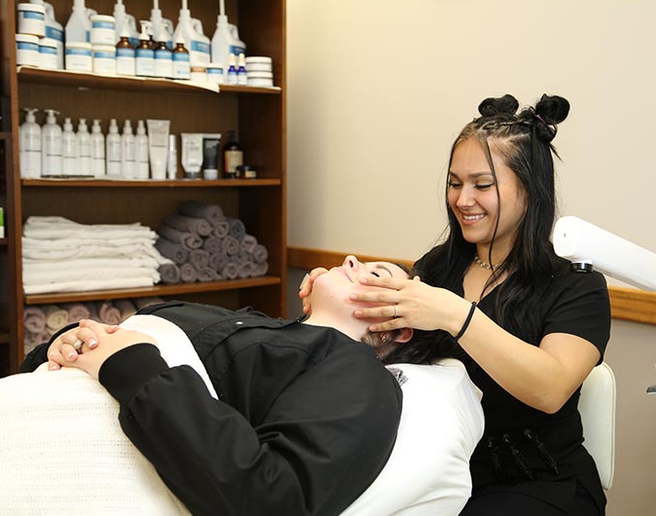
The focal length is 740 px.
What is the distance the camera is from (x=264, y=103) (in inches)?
125

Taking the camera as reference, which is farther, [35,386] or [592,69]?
[592,69]

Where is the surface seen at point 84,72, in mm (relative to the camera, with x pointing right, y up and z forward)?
(-873, 664, 2669)

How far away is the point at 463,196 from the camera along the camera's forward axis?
1.60 metres

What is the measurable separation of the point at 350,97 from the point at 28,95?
1260 millimetres

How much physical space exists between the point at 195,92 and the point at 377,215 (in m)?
0.93

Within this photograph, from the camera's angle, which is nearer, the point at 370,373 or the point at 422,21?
the point at 370,373

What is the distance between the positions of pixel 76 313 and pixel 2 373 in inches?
13.0

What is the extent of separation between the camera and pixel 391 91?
2795 mm

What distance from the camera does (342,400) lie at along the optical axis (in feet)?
3.57

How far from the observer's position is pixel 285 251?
3155 millimetres

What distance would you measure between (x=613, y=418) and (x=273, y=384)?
777 millimetres

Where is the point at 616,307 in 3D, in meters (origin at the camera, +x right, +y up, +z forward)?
(0.80, -0.14, 2.06)

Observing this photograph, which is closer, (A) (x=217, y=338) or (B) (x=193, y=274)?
(A) (x=217, y=338)

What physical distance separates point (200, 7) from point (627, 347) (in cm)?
227

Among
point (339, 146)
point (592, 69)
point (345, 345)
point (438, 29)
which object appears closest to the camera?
point (345, 345)

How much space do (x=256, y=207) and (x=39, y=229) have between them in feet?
3.15

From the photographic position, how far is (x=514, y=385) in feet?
4.45

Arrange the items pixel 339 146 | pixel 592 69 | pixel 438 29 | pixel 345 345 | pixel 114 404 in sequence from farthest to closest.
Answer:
pixel 339 146
pixel 438 29
pixel 592 69
pixel 345 345
pixel 114 404

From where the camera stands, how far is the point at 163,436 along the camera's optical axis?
3.15ft

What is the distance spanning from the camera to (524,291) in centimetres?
156

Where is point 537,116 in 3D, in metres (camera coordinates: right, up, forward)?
(0.45, 0.31, 1.61)

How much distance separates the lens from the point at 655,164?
1948 mm
